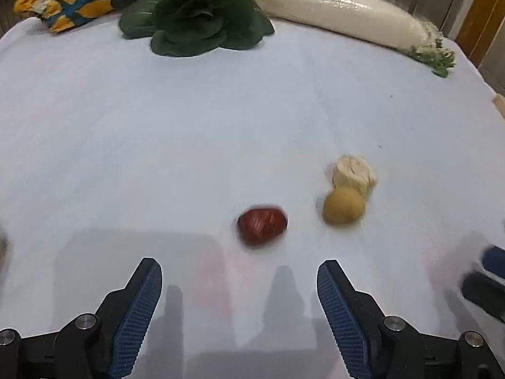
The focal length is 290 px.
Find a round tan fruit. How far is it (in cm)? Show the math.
Location: (343, 207)
Opposite edges: (343, 186), (343, 226)
Size in pixels = 226 - 186 = 40 px
True size ≈ 2.4 cm
Distance = focal length * true size / size in pixels = 290 * 2.4 / 40 = 17.4 cm
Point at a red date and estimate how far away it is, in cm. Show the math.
Location: (262, 226)
Opposite edges: (238, 233), (286, 216)
Size in pixels = sqrt((286 - 238)^2 + (233 - 216)^2) = 51 px
True size ≈ 2.8 cm
Distance = focal length * true size / size in pixels = 290 * 2.8 / 51 = 15.9 cm
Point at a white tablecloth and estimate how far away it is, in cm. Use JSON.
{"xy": [156, 150], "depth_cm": 19.5}
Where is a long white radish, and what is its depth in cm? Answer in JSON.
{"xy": [342, 10], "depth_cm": 31.9}
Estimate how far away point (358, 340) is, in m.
0.072
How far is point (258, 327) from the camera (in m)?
0.137
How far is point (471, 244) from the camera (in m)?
0.179
